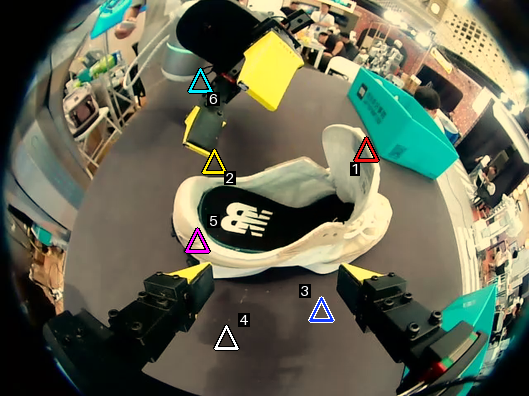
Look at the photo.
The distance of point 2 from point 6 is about 390 mm.
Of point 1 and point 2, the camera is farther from point 2.
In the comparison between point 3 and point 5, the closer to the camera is point 5.
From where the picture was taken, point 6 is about 421 mm away.
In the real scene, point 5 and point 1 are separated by 133 mm, point to point.
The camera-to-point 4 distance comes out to 154 mm.
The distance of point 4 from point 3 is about 125 mm.
